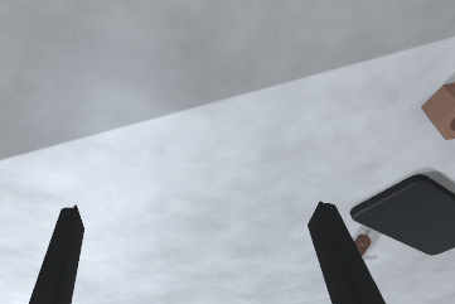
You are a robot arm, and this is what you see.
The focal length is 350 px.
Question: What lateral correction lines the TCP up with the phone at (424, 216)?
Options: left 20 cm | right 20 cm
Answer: right 20 cm

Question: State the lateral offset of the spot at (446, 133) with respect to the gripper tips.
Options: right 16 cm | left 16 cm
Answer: right 16 cm

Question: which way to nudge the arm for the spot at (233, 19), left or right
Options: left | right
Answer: right

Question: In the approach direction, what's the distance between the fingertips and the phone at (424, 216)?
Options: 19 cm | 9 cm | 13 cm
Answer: 9 cm

